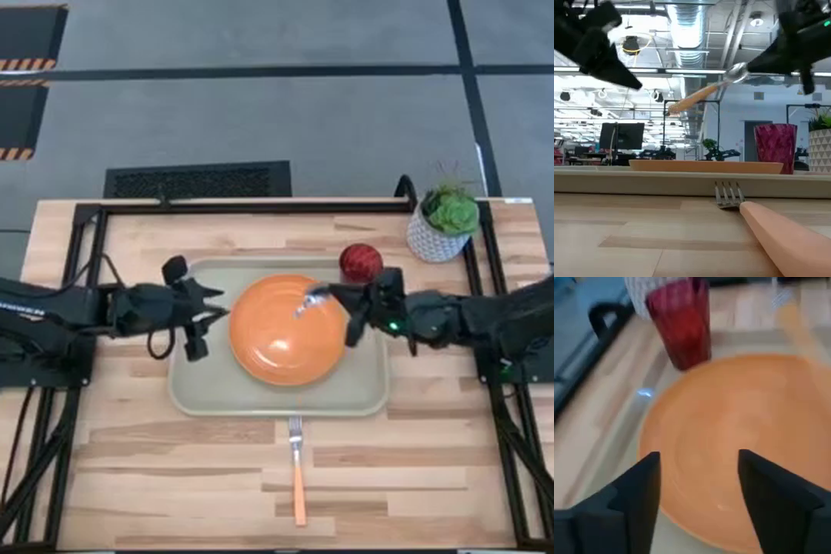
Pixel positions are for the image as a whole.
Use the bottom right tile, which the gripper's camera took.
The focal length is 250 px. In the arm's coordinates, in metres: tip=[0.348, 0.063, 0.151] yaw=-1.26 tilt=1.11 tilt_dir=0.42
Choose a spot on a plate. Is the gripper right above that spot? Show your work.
Plate: pixel (765, 438)
Going straight down, the gripper lands at: (722, 544)
Error right in the picture ≈ 0.059 m
Error up in the picture ≈ 0.112 m
Picture right, in the arm's axes = (cos(yaw), sin(yaw)) = (cos(-1.26), sin(-1.26)) = (0.306, -0.952)
Picture up, in the arm's axes = (-sin(yaw), cos(yaw)) = (0.952, 0.306)
Move = error right × picture right + error up × picture up = 0.059 × (0.306, -0.952) + 0.112 × (0.952, 0.306) = (0.125, -0.022) m
Goal = tip + move = (0.348, 0.063) + (0.125, -0.022) = (0.473, 0.041) m
Distance to move = √(0.125² + (-0.022)²) = 0.127 m
Lined up (within 0.02 m)? 0.127 ≥ 0.02, so no
